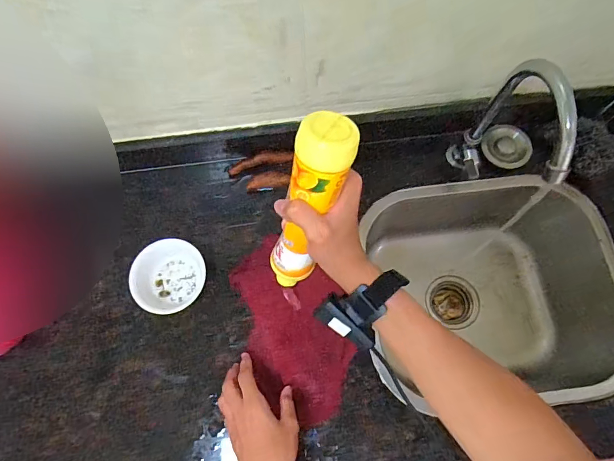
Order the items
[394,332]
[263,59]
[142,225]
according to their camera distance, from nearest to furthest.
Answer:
[394,332] < [263,59] < [142,225]

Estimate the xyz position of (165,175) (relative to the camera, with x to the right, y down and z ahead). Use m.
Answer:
(-0.239, -0.093, 0.663)

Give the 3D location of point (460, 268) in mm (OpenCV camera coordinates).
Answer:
(326, 80, 832)

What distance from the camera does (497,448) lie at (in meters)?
0.321

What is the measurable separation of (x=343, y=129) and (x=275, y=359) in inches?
15.62

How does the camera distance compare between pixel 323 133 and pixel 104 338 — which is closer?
pixel 323 133

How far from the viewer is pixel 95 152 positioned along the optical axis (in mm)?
614

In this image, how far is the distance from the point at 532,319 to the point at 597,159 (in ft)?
1.052

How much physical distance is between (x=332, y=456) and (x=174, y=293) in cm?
34.2

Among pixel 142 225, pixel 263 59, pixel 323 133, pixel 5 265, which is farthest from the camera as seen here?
pixel 5 265

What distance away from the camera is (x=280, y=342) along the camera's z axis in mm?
601

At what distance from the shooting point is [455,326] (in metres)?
0.848

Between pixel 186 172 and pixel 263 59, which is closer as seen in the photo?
pixel 263 59

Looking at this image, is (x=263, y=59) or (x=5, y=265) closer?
(x=263, y=59)

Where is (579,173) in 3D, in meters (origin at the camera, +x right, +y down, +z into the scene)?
(0.477, -0.099, 0.688)

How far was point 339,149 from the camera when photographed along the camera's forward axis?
1.041ft

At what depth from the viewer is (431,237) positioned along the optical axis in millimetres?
833

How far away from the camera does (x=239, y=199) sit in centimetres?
70.5

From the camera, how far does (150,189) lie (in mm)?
660

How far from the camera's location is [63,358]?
0.582m

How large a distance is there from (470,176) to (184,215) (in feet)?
1.602

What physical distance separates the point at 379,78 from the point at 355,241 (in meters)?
0.275

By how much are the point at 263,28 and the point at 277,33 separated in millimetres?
19
